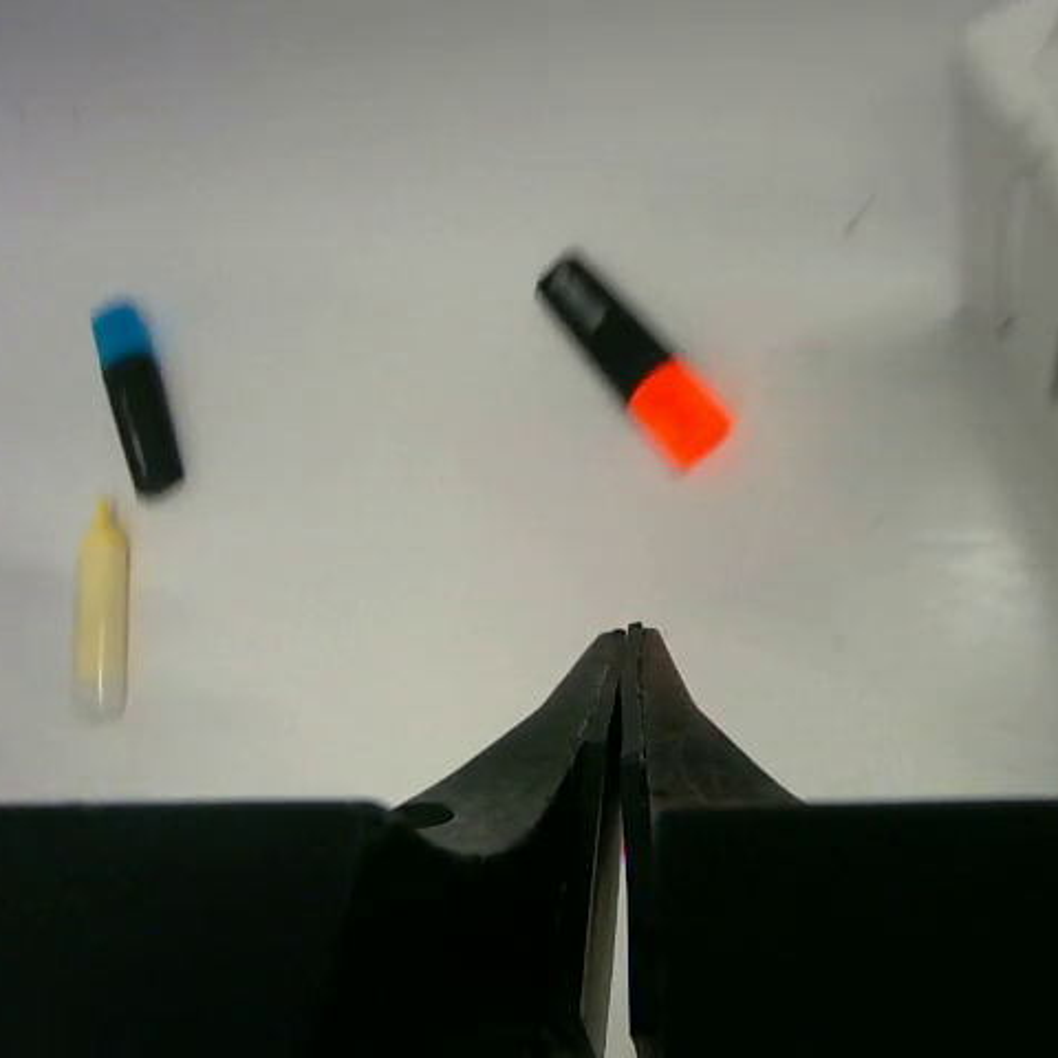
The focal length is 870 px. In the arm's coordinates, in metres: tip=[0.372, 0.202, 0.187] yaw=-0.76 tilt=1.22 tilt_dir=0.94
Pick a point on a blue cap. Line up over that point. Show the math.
Blue cap: at (117, 325)
Where the gripper would land: (799, 735)
Offset right in the image ≈ -0.317 m
Offset up in the image ≈ 0.205 m
Image right, in the arm's axes = (cos(yaw), sin(yaw)) = (cos(-0.76), sin(-0.76)) = (0.725, -0.689)
Image up, in the arm's axes = (-sin(yaw), cos(yaw)) = (0.689, 0.725)
Move = offset right × image right + offset up × image up = -0.317 × (0.725, -0.689) + 0.205 × (0.689, 0.725) = (-0.089, 0.367) m
Goal = tip + move = (0.372, 0.202) + (-0.089, 0.367) = (0.283, 0.569) m
Distance to move = √((-0.089)² + 0.367²) = 0.378 m
Lined up before the move (within 0.02 m)? 0.378 ≥ 0.02, so no
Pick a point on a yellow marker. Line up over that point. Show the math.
Yellow marker: at (104, 563)
Where the gripper would land: (799, 735)
Offset right in the image ≈ -0.313 m
Offset up in the image ≈ 0.086 m
Image right, in the arm's axes = (cos(yaw), sin(yaw)) = (cos(-0.76), sin(-0.76)) = (0.725, -0.689)
Image up, in the arm's axes = (-sin(yaw), cos(yaw)) = (0.689, 0.725)
Move = offset right × image right + offset up × image up = -0.313 × (0.725, -0.689) + 0.086 × (0.689, 0.725) = (-0.168, 0.278) m
Goal = tip + move = (0.372, 0.202) + (-0.168, 0.278) = (0.204, 0.480) m
Distance to move = √((-0.168)² + 0.278²) = 0.325 m
Lined up before the move (within 0.02 m)? 0.325 ≥ 0.02, so no
